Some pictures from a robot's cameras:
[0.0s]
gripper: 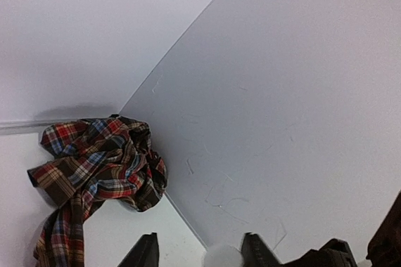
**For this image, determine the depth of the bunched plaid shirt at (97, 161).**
47.4 centimetres.

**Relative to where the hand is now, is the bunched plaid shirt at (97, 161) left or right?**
Left.

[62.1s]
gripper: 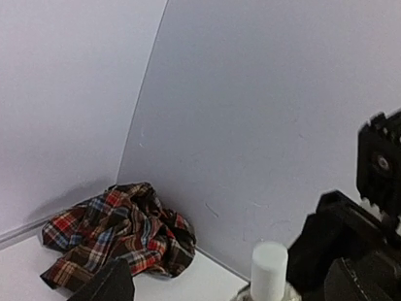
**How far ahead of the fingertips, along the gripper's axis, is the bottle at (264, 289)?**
2.4 centimetres.

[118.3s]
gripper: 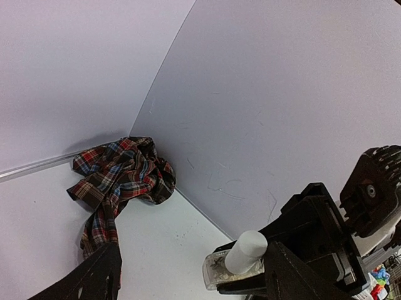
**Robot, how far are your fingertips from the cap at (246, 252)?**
2.4 centimetres.

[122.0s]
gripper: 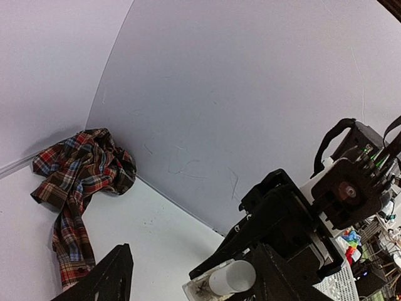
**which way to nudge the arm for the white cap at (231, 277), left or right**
Right.

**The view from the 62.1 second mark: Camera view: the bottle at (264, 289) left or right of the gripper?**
Right.

